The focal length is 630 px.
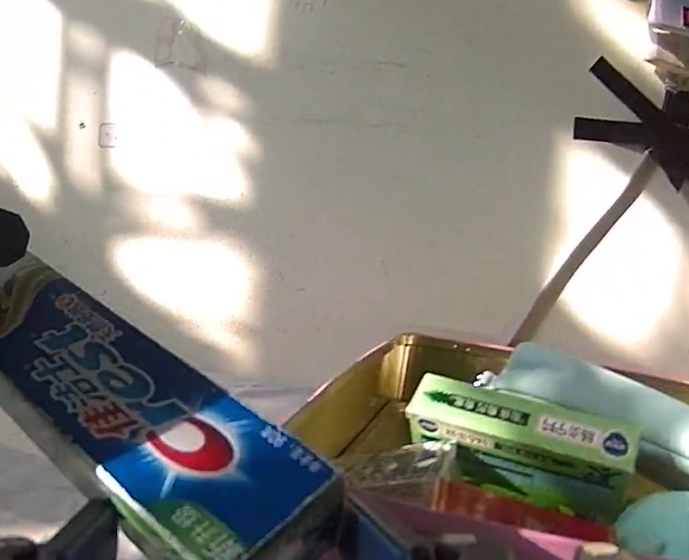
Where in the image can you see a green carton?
(521, 433)

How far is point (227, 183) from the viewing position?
575mm

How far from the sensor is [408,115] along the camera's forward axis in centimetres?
53.0

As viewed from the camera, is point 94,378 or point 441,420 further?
point 441,420

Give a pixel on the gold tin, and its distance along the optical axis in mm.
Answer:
(401,351), 506 mm

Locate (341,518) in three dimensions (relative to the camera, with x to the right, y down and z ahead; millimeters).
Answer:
(0, 50, 130)

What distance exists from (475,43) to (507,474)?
35.3cm

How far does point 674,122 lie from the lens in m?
0.47

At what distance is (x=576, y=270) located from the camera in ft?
1.70

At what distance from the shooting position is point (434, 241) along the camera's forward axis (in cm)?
54.2

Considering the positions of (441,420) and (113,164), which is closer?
(441,420)

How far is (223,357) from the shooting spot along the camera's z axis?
1.974 feet

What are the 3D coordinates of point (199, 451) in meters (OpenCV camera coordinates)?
(-0.030, 0.036, 0.128)

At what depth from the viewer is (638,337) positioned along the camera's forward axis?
0.51m

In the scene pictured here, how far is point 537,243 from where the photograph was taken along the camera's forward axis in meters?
0.52

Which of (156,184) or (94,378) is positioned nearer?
(94,378)

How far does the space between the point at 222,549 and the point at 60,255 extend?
0.59m

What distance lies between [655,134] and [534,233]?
13.7 cm

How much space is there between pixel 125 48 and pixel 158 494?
0.56m
